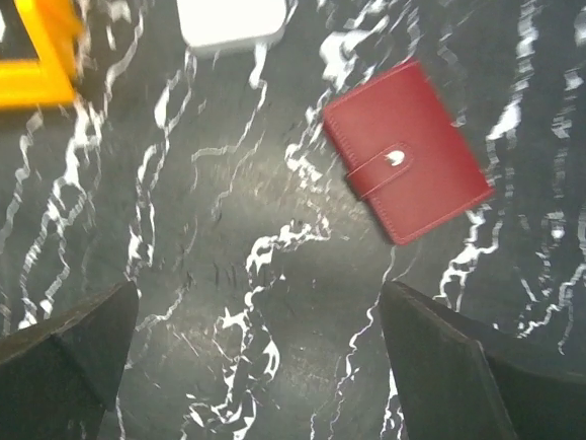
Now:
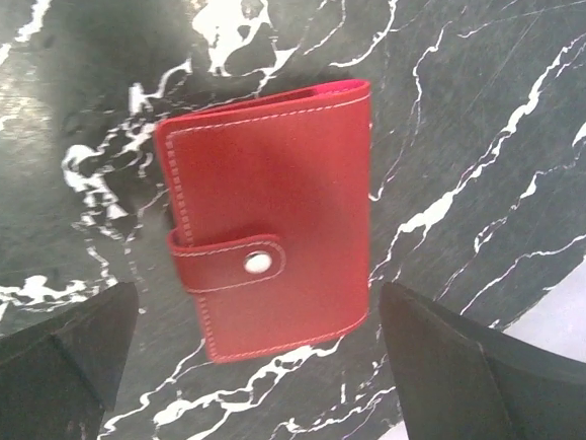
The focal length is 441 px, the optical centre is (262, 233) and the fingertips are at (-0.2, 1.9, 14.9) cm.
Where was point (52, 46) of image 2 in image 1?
[271, 107]
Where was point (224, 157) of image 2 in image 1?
[357, 112]
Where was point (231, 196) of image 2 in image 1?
[368, 130]
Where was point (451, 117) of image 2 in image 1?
[481, 62]
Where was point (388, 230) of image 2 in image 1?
[480, 142]
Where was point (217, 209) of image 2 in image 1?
[364, 142]
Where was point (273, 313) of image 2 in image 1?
[422, 193]
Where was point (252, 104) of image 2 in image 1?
[362, 87]
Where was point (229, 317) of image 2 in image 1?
[396, 205]
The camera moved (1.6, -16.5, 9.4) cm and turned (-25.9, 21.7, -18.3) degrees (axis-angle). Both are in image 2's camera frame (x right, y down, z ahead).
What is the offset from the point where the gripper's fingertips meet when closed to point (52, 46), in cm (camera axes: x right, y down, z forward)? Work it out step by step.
Same point in image 1: (271, 107)
Lens distortion: small
With the camera's turn undone = (271, 107) rotated by (25.9, -21.7, 18.3) degrees = (169, -195)
Shift in y = -195 − 46 = -241 px
Pixels from centre = -195 − 233 = -428 px
Depth = (focal length × move down − pixels from centre × move ahead) ÷ shift = (441 × (-16.5) − (-428) × 9.4) ÷ (-241) = (-7276.5 − (-4023.2)) ÷ (-241) = -3253.3 ÷ (-241) = 13.5 cm
Right of the camera = (x − centre x) × depth ÷ focal length = (52 − 262) × 13.5 ÷ 441 = -6.4 cm
Down from the camera = (y − centre y) × depth ÷ focal length = (46 − 233) × 13.5 ÷ 441 = -5.7 cm
From the fingertips = (right, down, depth) − fingertips = (-6.4, -5.7, 13.5) − (-0.2, 1.9, 14.9) = (-6.2, -7.6, -1.4) cm
If I closed now, would that point be between the fingertips? no
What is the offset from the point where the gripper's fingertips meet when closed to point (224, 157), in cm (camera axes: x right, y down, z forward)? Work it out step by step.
Same point in image 1: (357, 112)
Lens distortion: small
With the camera's turn undone = (357, 112) rotated by (25.9, -21.7, 18.3) degrees = (269, -123)
Shift in y = -123 − 157 = -280 px
Pixels from centre = -123 − 233 = -356 px
Depth = (focal length × move down − pixels from centre × move ahead) ÷ shift = (441 × (-16.5) − (-356) × 9.4) ÷ (-280) = (-7276.5 − (-3346.4)) ÷ (-280) = -3930.1 ÷ (-280) = 14.0 cm
Right of the camera = (x − centre x) × depth ÷ focal length = (224 − 262) × 14.0 ÷ 441 = -1.2 cm
Down from the camera = (y − centre y) × depth ÷ focal length = (157 − 233) × 14.0 ÷ 441 = -2.4 cm
From the fingertips = (right, down, depth) − fingertips = (-1.2, -2.4, 14.0) − (-0.2, 1.9, 14.9) = (-1.0, -4.3, -0.9) cm
If I closed now, would that point be between the fingertips? no
